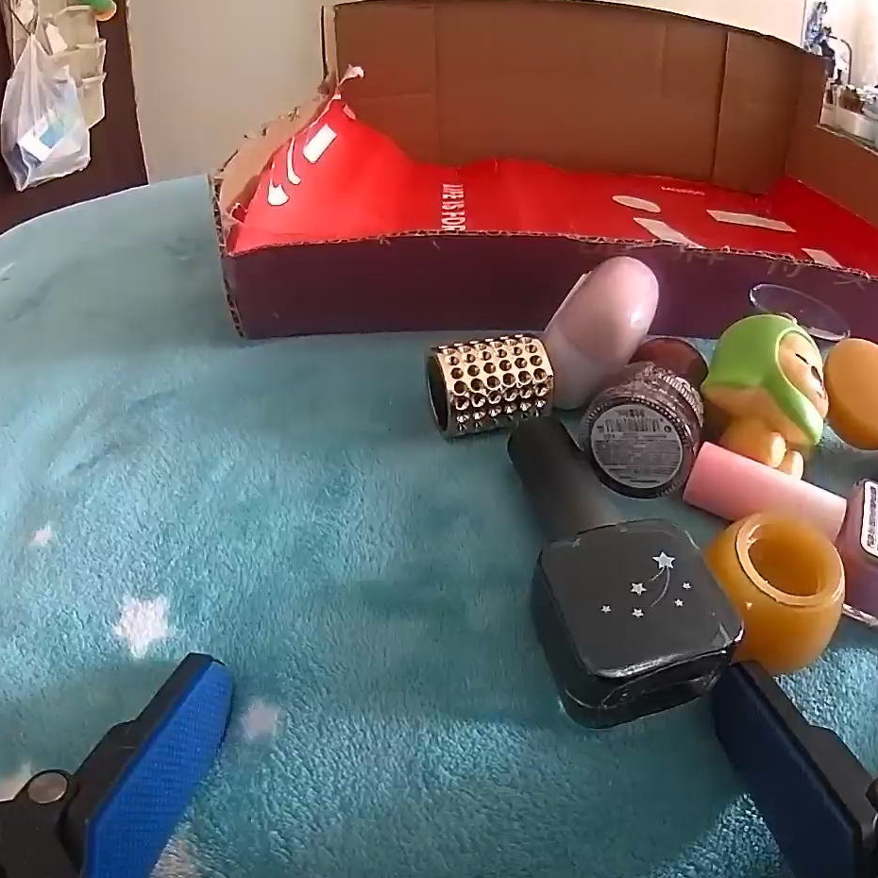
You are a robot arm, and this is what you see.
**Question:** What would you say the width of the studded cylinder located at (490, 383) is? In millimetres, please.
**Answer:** The studded cylinder located at (490, 383): about 24 mm.

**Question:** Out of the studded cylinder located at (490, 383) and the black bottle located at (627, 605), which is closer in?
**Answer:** The black bottle, it seems.

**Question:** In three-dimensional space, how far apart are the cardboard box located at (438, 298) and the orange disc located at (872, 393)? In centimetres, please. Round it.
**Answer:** That's roughly 14 cm.

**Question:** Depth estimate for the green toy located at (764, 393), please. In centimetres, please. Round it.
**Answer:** Around 14 cm.

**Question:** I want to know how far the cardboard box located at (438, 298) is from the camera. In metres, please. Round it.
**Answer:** That's 0.19 m.

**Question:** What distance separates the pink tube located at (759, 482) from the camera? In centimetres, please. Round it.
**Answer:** Somewhere near 13 cm.

